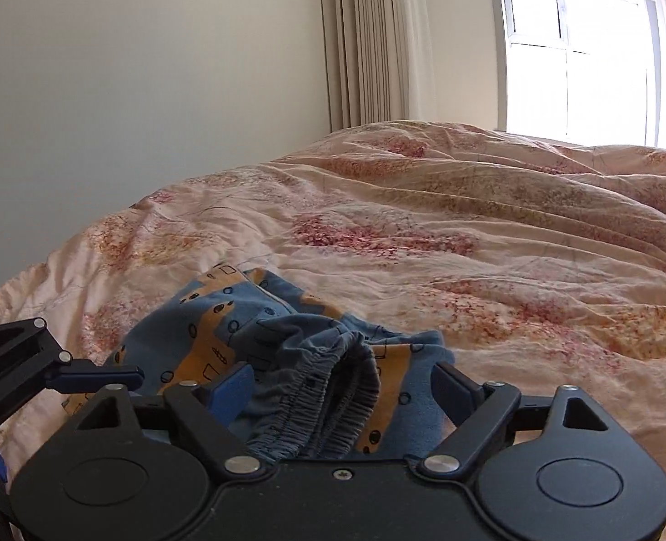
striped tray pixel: no striped tray visible
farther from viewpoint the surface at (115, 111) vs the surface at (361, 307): the surface at (115, 111)
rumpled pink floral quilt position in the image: (429, 225)
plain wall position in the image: (134, 85)
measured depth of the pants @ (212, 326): 21.0 cm
